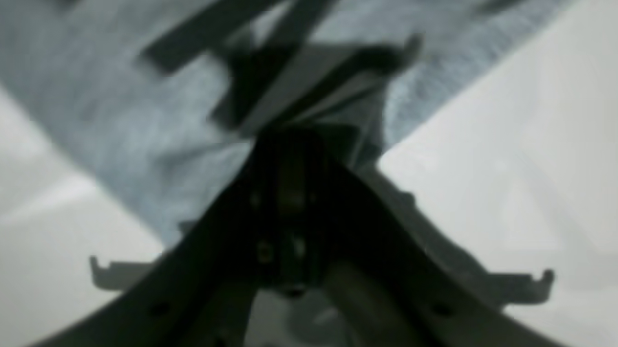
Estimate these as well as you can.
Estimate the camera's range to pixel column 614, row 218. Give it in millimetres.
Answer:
Approximately 135 millimetres.
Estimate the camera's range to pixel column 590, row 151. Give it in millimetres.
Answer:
Approximately 129 millimetres.
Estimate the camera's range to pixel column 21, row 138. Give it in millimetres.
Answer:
Approximately 139 millimetres.
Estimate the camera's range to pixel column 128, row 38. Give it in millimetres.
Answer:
Approximately 115 millimetres.
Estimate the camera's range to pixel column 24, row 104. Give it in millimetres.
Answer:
Approximately 127 millimetres.
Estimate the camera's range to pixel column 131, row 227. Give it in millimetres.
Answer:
Approximately 145 millimetres.
